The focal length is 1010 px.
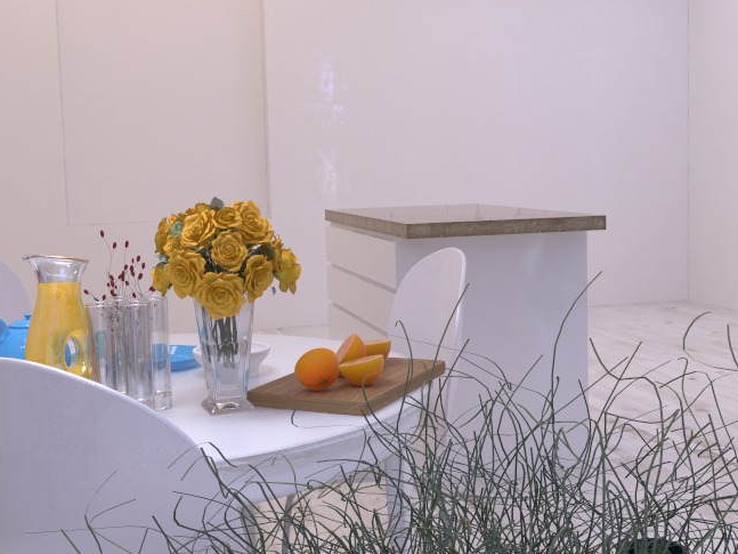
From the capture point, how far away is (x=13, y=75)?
19.3 ft

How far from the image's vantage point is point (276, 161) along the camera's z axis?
633 centimetres

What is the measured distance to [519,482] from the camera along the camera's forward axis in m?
3.24

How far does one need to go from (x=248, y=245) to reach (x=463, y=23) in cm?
520

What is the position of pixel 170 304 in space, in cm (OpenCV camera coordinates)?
(-122, 17, 625)

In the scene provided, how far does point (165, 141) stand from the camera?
20.6 ft

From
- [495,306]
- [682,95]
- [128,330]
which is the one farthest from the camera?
[682,95]

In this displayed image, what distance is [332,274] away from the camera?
4.05 metres

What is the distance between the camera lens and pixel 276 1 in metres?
6.23

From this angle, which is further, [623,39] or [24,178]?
[623,39]

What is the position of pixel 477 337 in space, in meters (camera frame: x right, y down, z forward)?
(0.35, 0.19, 3.24)

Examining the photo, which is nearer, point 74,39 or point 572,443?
point 572,443

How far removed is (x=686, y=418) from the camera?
13.0 feet

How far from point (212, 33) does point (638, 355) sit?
3.23m

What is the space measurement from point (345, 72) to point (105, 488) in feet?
18.4

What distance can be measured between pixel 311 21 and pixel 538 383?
145 inches

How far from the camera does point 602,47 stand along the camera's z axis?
6.81 metres

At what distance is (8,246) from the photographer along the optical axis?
5982 millimetres

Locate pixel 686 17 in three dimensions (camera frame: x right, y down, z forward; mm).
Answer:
(2193, -1791, 6941)

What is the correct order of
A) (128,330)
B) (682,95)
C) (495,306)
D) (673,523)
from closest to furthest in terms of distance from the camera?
1. (128,330)
2. (673,523)
3. (495,306)
4. (682,95)

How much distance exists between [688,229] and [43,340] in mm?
6181

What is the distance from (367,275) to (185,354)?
4.72ft

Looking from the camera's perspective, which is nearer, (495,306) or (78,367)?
(78,367)
